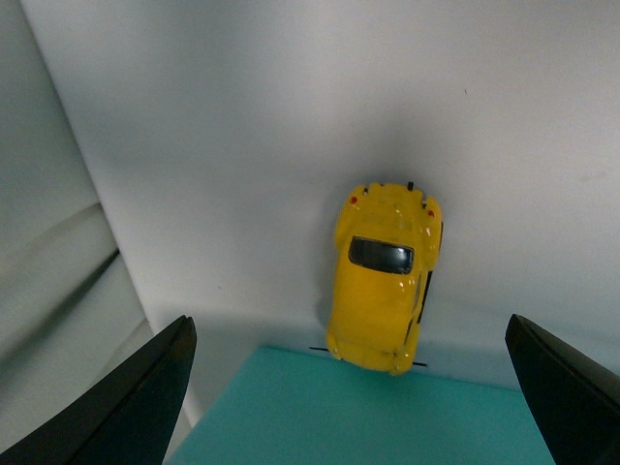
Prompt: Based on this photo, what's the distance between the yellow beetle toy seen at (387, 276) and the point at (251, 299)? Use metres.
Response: Around 0.111 meters

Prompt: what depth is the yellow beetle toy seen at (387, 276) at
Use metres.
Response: Around 0.154 meters

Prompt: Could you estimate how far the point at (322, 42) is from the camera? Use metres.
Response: Around 0.161 meters

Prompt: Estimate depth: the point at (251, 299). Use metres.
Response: Around 0.240 meters

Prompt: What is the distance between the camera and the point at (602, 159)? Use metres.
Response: Around 0.149 meters

